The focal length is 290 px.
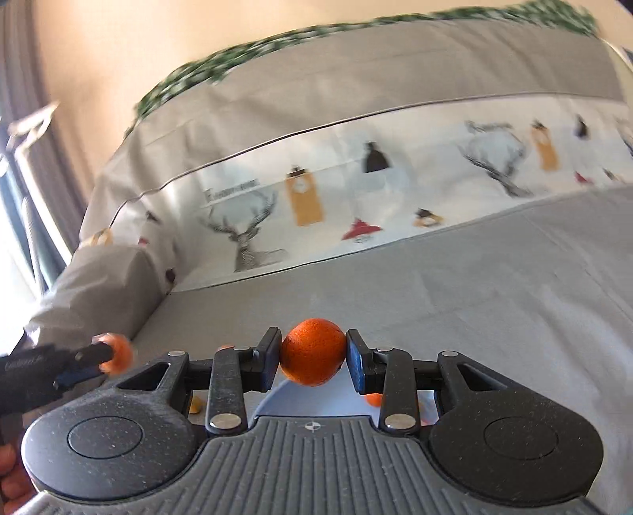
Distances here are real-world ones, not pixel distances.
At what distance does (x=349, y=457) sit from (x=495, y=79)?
0.76 metres

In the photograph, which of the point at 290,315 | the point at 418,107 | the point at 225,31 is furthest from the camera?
the point at 225,31

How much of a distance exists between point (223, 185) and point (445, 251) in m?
0.48

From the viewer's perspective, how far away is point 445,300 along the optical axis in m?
0.36

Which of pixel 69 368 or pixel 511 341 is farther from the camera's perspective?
pixel 511 341

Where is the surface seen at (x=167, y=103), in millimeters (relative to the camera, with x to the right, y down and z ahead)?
(-368, -406, 596)

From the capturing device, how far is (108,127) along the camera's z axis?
730mm

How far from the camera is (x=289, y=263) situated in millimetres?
576

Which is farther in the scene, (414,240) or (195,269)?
(195,269)

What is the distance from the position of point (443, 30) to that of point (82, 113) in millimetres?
1144

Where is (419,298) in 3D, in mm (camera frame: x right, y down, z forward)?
(143, 44, 384)

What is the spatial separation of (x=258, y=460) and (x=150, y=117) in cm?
80.6

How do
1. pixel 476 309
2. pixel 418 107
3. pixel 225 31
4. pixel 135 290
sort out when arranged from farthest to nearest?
pixel 225 31, pixel 418 107, pixel 135 290, pixel 476 309

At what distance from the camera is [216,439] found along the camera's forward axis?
0.05 m

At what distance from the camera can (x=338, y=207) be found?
616 mm

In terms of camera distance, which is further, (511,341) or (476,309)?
(476,309)

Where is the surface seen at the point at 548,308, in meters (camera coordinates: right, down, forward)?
(0.293, 0.053, 0.281)

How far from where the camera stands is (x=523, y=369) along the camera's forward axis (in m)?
0.24

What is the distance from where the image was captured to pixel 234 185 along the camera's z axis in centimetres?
63.0

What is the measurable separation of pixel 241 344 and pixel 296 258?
225mm

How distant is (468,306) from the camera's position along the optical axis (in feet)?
1.12

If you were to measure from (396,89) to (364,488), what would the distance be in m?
0.66

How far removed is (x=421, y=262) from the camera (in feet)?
1.48
